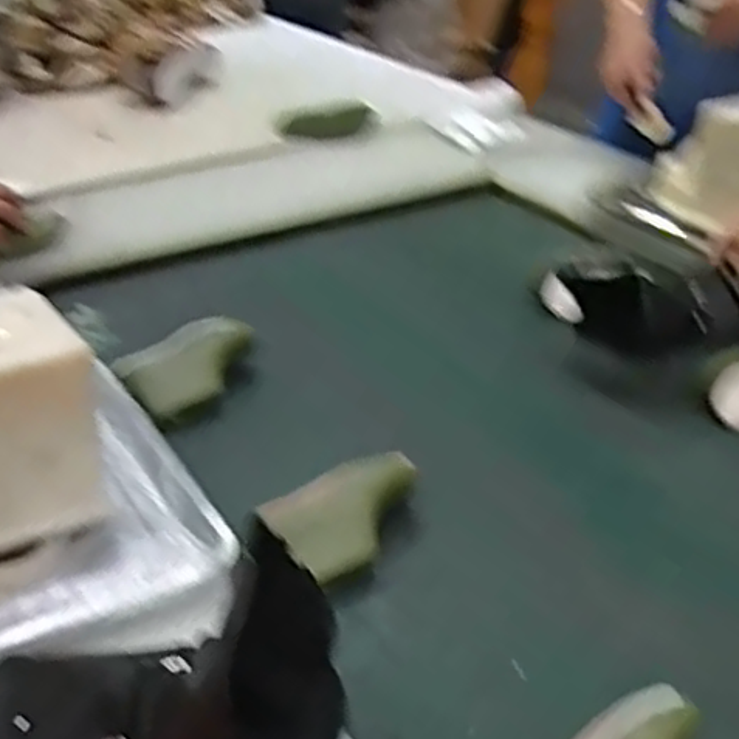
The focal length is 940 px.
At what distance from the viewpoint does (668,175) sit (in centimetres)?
149.9

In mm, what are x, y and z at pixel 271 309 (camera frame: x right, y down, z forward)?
(-124, -75, 1184)

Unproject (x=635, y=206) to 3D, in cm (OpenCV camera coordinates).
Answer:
(41.3, -25.1, 154.5)

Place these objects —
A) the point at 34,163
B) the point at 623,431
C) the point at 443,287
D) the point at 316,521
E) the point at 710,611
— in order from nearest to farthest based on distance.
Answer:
the point at 316,521
the point at 710,611
the point at 623,431
the point at 443,287
the point at 34,163

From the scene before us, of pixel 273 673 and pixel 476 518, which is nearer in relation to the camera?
pixel 273 673

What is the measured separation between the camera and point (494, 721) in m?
0.710

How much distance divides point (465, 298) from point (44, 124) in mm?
965

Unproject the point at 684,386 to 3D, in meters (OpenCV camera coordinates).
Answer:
(0.352, 0.022, 1.096)

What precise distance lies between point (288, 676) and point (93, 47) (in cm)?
174.8

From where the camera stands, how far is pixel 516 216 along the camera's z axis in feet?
4.583

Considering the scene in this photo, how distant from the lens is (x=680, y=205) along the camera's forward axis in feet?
4.801

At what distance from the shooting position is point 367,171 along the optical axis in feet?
5.685

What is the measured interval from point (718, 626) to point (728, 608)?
0.075ft

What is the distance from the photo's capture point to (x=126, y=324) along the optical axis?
121.8 cm

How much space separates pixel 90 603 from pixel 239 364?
0.458m

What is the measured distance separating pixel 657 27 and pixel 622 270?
656 mm

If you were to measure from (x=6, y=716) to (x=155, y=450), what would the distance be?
1.198 feet

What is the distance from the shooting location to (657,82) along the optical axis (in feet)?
5.173

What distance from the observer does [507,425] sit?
1.043 m

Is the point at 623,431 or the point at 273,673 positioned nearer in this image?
the point at 273,673

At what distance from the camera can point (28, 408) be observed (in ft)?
2.287

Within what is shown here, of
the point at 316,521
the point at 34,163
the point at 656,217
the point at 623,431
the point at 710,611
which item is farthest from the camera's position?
the point at 34,163

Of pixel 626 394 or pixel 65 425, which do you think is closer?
pixel 65 425
